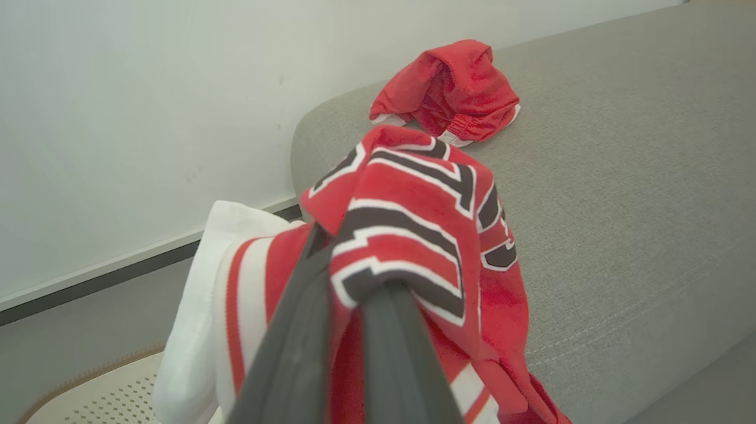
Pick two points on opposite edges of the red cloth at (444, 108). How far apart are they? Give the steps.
Actual span ≈ 11.0 cm
Endpoints: (416, 58), (464, 144)
Span in pixels = √((464 - 416)² + (144 - 58)²) = 98 px
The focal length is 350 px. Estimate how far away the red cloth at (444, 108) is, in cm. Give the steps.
Distance = focal length · actual span / span in pixels = 350 · 11.0 / 98 = 39.3 cm
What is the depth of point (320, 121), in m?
0.573
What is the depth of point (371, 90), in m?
0.597
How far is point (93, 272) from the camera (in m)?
0.760
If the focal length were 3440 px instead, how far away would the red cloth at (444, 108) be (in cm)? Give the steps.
Distance = focal length · actual span / span in pixels = 3440 · 11.0 / 98 = 386.1 cm
